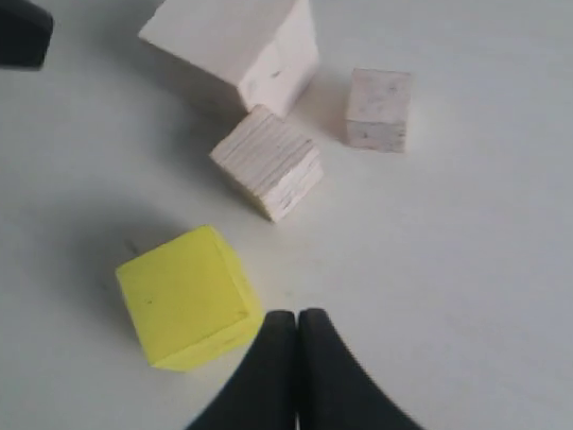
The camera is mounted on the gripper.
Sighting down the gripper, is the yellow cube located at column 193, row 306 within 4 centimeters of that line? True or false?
False
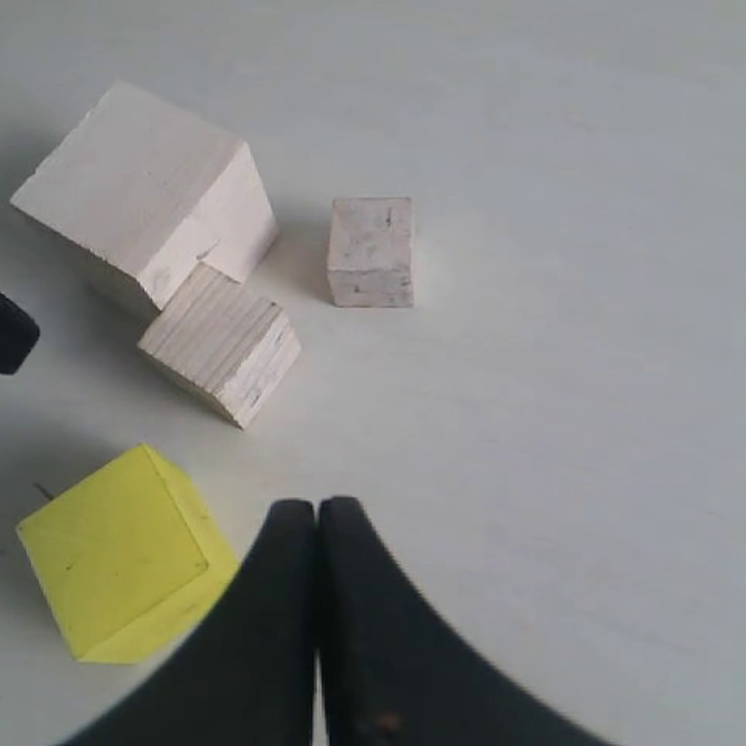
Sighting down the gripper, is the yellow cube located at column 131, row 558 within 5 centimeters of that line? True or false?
False
